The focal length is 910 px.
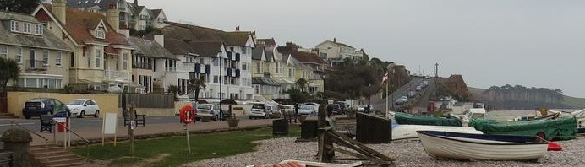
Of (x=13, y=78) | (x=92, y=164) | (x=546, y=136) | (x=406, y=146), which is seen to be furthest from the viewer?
(x=13, y=78)

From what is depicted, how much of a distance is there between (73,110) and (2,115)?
4479mm

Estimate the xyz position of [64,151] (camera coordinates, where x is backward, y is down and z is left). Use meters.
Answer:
(-27.29, 2.00, 6.72)

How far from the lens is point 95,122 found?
44.5 meters

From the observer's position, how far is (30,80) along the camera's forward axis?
64463 mm

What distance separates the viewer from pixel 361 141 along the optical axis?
116 feet

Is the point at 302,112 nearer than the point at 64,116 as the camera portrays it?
No

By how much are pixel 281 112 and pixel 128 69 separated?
1713 cm

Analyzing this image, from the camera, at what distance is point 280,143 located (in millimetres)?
35103

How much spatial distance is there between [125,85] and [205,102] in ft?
29.0

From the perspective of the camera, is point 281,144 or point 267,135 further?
point 267,135

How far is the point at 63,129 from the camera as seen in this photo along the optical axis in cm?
3098

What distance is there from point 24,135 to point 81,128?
19272mm

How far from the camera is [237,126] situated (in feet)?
157

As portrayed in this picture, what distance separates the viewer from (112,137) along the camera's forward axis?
109ft

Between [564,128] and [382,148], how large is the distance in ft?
41.0

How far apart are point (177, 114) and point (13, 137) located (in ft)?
155

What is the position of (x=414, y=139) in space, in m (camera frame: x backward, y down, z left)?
(-37.35, 2.29, -5.00)

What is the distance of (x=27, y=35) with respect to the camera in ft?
218

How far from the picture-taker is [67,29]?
70.5 metres

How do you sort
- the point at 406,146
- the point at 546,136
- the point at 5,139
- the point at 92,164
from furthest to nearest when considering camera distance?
the point at 546,136 → the point at 406,146 → the point at 92,164 → the point at 5,139

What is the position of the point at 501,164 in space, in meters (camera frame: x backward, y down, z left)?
(-25.42, 2.25, -5.83)

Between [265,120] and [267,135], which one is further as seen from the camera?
[265,120]
